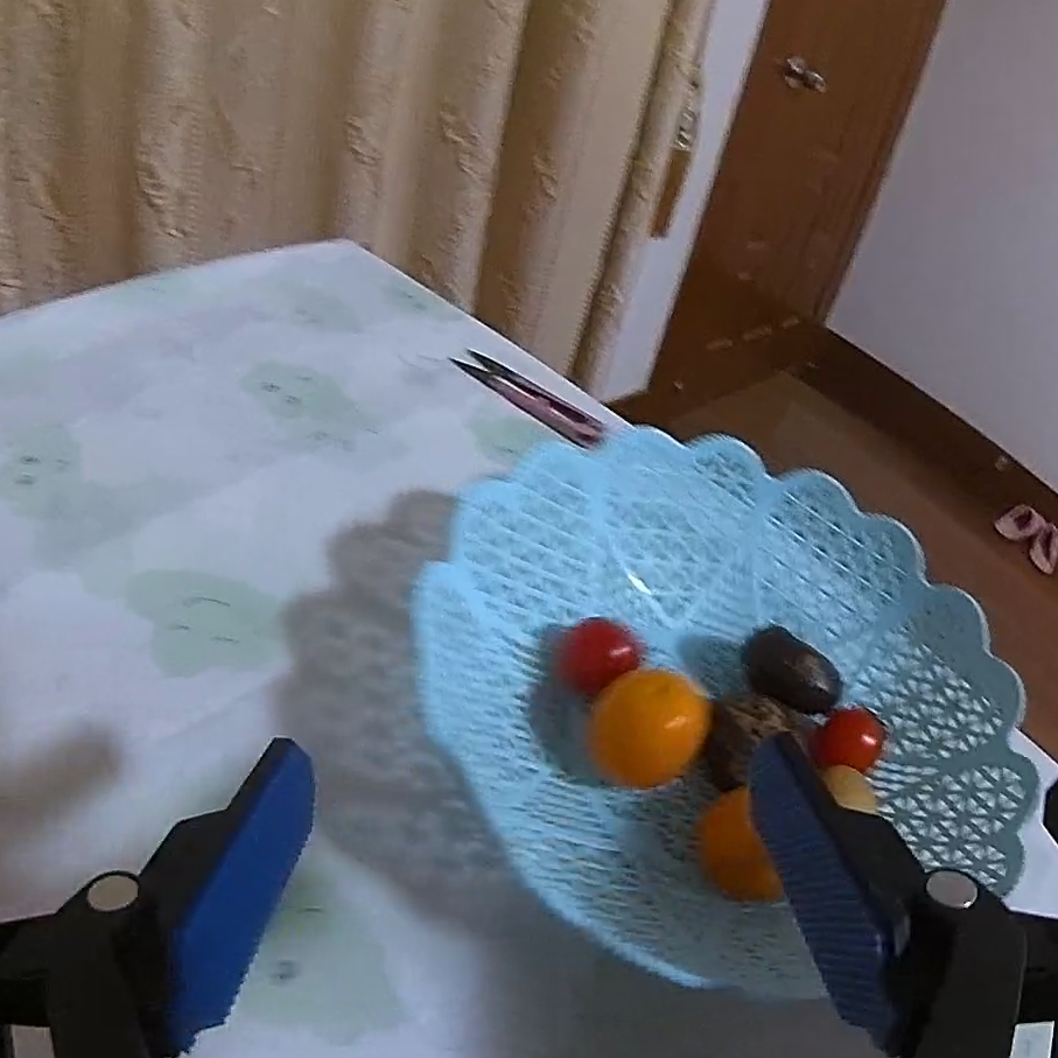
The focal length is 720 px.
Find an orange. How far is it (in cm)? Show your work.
Position in the image: (645, 731)
Edge pixels: (638, 786), (658, 669)
Size in pixels = √((658 − 638)² + (786 − 669)²) = 119 px
Actual size ≈ 3.5 cm
Depth = focal length × actual size ÷ size in pixels = 720 × 3.5 ÷ 119 = 21.2 cm
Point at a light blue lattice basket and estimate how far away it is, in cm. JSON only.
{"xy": [678, 541], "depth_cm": 28.9}
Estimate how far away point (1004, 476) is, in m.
1.992
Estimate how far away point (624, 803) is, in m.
0.222
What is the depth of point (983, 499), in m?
2.059
